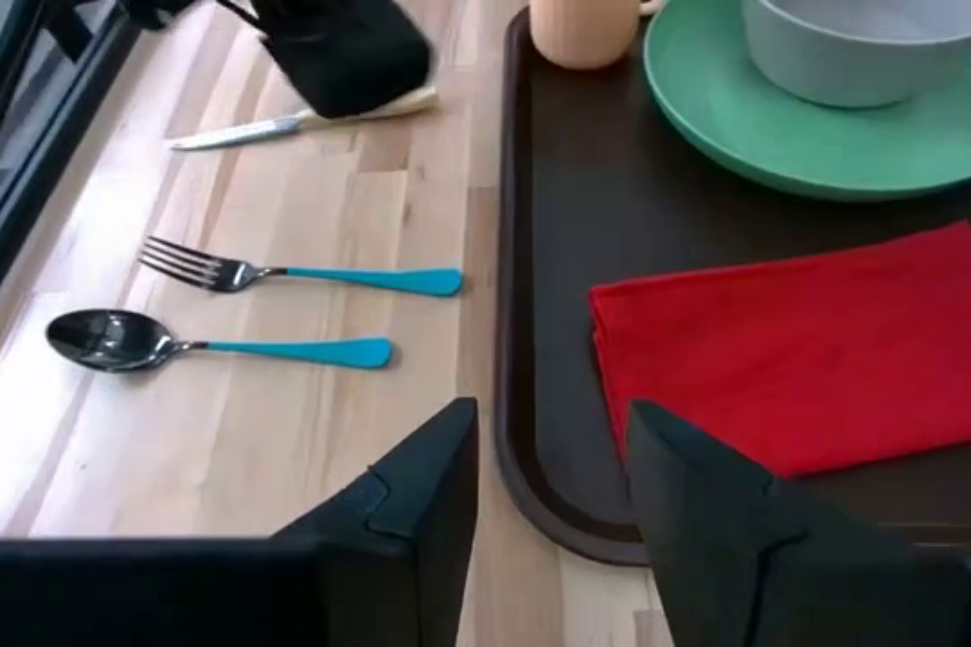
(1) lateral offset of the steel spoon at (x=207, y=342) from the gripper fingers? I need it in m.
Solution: 0.191 m to the left.
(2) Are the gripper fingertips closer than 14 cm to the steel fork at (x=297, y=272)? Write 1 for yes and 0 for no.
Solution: 0
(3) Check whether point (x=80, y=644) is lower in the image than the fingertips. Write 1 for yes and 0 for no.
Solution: 1.
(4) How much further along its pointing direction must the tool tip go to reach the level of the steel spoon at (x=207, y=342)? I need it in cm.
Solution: ~22.7 cm.
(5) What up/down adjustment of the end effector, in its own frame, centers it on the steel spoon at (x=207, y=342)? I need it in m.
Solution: 0.071 m down.
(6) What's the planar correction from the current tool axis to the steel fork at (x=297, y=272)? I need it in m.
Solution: 0.145 m to the left; 0.037 m down.
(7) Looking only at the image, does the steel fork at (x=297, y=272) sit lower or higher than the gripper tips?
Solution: Higher.
